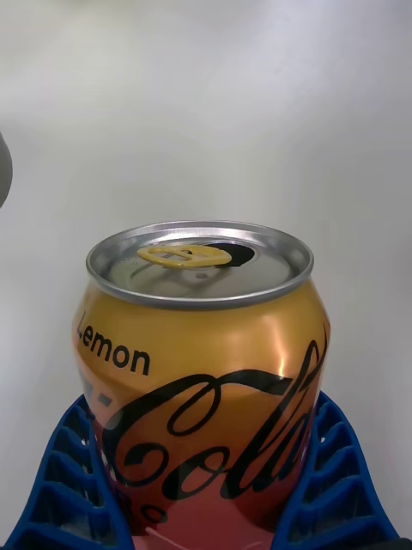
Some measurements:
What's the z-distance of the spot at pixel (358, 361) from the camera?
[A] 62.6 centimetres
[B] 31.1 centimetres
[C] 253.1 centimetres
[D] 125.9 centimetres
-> B
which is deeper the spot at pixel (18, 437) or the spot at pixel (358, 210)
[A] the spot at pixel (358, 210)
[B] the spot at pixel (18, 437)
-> A
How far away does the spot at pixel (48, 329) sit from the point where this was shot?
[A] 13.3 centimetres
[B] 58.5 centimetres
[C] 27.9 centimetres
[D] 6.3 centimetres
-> C
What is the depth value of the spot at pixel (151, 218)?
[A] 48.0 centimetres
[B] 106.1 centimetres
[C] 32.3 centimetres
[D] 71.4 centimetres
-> C
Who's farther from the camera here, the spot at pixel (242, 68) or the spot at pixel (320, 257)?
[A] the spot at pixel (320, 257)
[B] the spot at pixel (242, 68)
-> B
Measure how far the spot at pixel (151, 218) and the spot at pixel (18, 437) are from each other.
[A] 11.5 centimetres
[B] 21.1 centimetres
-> B
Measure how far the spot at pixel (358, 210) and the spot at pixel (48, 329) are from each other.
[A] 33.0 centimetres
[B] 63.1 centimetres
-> A
